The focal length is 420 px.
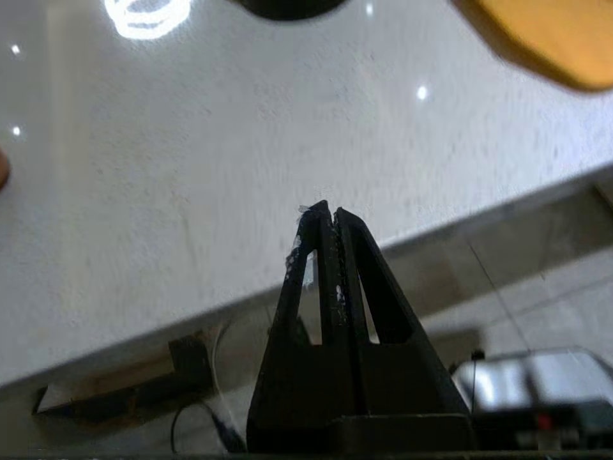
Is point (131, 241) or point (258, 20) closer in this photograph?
point (131, 241)

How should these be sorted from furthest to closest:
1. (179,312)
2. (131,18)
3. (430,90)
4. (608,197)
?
(608,197) → (131,18) → (430,90) → (179,312)

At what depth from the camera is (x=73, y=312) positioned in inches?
12.80

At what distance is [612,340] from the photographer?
1.08 meters

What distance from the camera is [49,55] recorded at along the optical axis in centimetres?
44.4

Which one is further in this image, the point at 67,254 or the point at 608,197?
the point at 608,197

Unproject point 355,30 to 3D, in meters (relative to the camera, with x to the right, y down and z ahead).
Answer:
(0.049, -0.199, 0.415)

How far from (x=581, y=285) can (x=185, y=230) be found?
1.19 metres

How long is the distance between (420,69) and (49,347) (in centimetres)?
39.8

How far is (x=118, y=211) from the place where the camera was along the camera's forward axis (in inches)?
14.10

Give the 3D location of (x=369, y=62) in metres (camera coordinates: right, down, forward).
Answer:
(0.060, -0.160, 0.397)

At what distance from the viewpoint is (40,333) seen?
1.053ft

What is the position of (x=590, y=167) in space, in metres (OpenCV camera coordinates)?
(0.223, -0.049, 0.329)

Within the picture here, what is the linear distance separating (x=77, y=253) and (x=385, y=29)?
358 mm

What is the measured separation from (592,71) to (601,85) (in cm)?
2.0

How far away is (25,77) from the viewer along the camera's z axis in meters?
0.43

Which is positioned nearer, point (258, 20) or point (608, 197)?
point (258, 20)

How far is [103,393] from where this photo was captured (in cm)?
102.5

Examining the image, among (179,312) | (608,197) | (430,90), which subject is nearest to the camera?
(179,312)

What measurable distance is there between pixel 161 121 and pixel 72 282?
6.64 inches

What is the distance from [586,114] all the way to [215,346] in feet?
3.56

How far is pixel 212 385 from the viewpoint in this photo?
1.14m

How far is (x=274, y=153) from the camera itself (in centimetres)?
36.5
